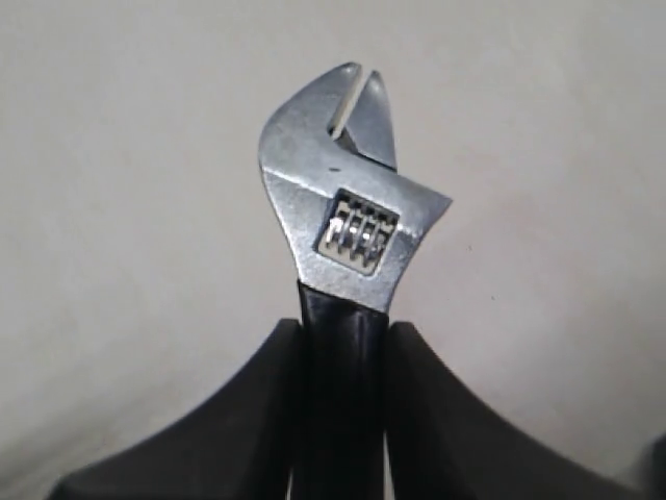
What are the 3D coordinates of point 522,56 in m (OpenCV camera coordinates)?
(0.122, -0.111, 0.330)

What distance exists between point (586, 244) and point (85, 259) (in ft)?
0.994

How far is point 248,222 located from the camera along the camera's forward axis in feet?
1.060

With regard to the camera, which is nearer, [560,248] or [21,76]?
[560,248]

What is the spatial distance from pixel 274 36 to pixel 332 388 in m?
0.328

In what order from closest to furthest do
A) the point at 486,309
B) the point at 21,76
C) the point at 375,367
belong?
the point at 375,367 < the point at 486,309 < the point at 21,76

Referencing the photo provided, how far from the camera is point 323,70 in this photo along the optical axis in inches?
13.78

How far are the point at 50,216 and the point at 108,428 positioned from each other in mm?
147

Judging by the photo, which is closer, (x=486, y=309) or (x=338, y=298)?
(x=338, y=298)

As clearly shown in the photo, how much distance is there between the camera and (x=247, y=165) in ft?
1.102

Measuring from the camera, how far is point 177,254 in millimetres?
324

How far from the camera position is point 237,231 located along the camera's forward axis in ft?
1.058

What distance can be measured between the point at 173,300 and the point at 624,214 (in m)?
0.266

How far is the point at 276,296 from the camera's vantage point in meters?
0.305

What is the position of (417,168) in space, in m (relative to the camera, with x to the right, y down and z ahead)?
(0.053, -0.038, 0.317)

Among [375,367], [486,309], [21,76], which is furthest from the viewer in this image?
[21,76]

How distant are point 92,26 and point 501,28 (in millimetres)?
301

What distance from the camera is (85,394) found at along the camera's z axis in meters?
0.302

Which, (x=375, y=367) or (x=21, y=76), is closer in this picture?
(x=375, y=367)

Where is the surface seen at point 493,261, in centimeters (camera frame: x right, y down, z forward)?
(9.2, 1.8, 29.3)

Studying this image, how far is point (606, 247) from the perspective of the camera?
28.5 centimetres

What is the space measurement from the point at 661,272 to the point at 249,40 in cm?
29.8

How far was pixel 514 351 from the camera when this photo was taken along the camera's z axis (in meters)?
0.275
